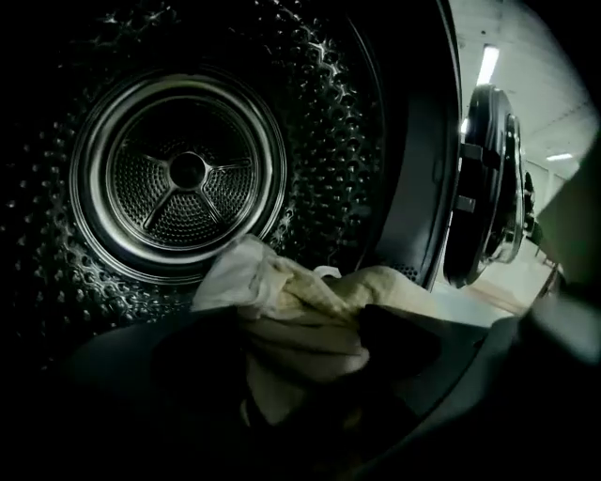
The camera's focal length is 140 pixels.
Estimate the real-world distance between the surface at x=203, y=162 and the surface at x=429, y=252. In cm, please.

49.3 centimetres

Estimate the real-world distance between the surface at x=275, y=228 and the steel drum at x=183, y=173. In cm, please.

31.7 centimetres

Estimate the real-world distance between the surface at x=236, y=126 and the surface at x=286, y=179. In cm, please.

22.8 centimetres

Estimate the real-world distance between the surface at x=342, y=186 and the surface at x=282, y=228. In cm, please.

23.8 centimetres

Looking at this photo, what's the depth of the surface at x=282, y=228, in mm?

472 millimetres

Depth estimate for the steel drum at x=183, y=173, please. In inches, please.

10.9 inches

